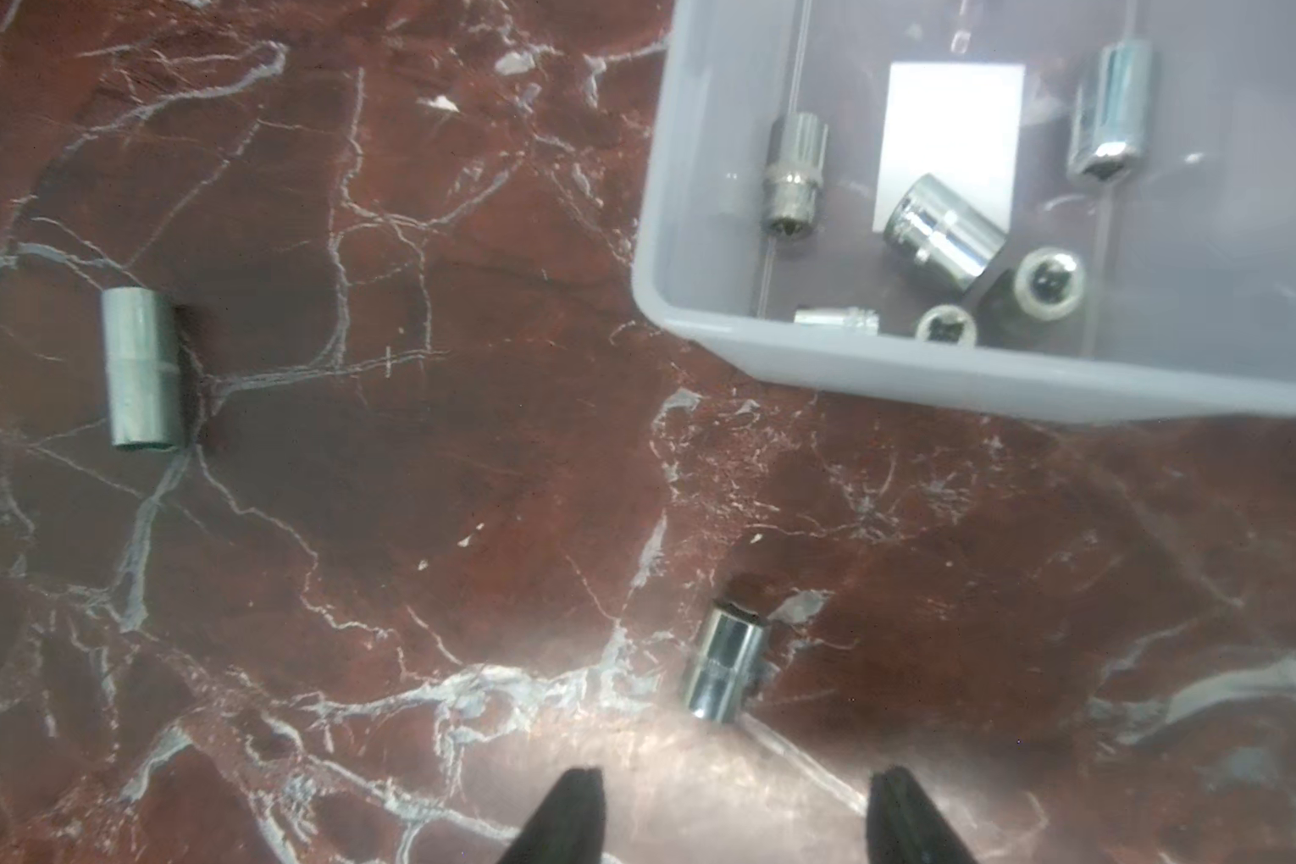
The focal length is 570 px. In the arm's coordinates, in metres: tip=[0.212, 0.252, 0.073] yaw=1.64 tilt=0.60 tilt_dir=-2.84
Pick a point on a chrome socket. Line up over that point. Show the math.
Chrome socket: at (725, 664)
Spot straight below the gripper: (769, 698)
Offset right in the image ≈ -0.009 m
Offset up in the image ≈ 0.011 m
Image right, in the arm's axes = (cos(yaw), sin(yaw)) = (cos(1.64), sin(1.64)) = (-0.069, 0.998)
Image up, in the arm's axes = (-sin(yaw), cos(yaw)) = (-0.998, -0.069)
Move = offset right × image right + offset up × image up = -0.009 × (-0.069, 0.998) + 0.011 × (-0.998, -0.069) = (-0.010, -0.010) m
Target = tip + move = (0.212, 0.252) + (-0.010, -0.010) = (0.202, 0.242) m
Length of the move = √((-0.010)² + (-0.010)²) = 0.014 m
Lined up before the move (within 0.02 m)? 0.014 < 0.02, so yes
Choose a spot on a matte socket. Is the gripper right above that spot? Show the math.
Matte socket: at (141, 380)
Spot straight below the gripper: (769, 698)
Offset right in the image ≈ -0.197 m
Offset up in the image ≈ 0.085 m
Image right, in the arm's axes = (cos(yaw), sin(yaw)) = (cos(1.64), sin(1.64)) = (-0.069, 0.998)
Image up, in the arm's axes = (-sin(yaw), cos(yaw)) = (-0.998, -0.069)
Move = offset right × image right + offset up × image up = -0.197 × (-0.069, 0.998) + 0.085 × (-0.998, -0.069) = (-0.071, -0.202) m
Target = tip + move = (0.212, 0.252) + (-0.071, -0.202) = (0.141, 0.050) m
Length of the move = √((-0.071)² + (-0.202)²) = 0.214 m
Lined up (within 0.02 m)? 0.214 ≥ 0.02, so no
